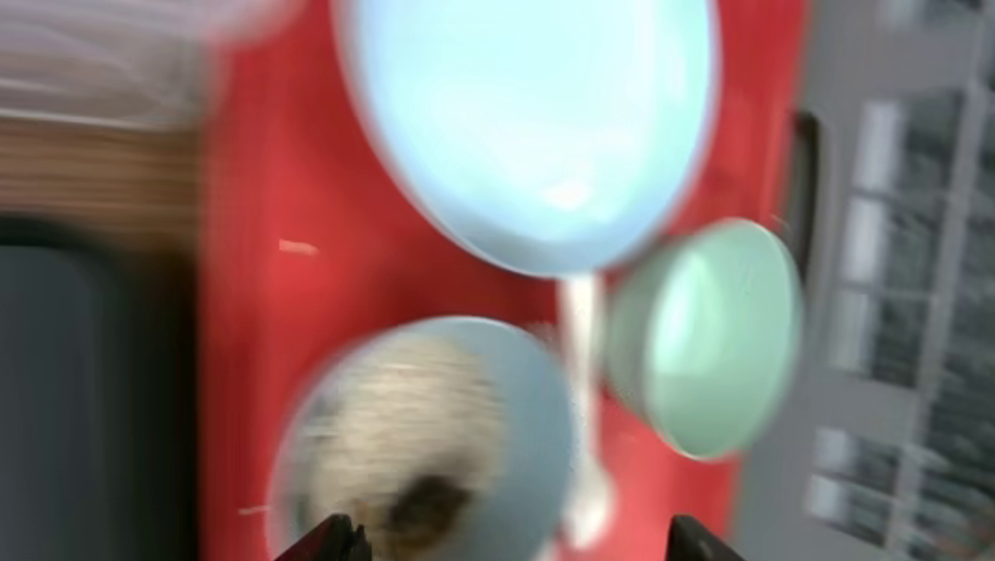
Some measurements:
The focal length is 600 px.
Question: How far does the hand need to go straight ahead to be even with the red tray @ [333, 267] (mm)? Reply in plain English.
Answer: 139 mm more.

Question: Looking at this frame, should the TCP go left to align with the red tray? True or false?
Answer: true

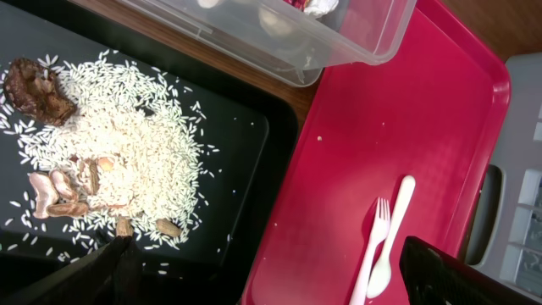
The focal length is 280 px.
Question: How far does the hand need to go straight ahead to be even with the red tray @ [407, 114] (mm)? Reply in plain English.
Answer: 250 mm more.

Question: Looking at this frame, should the TCP go left to align with the black tray @ [251, 124]? True or false?
Answer: true

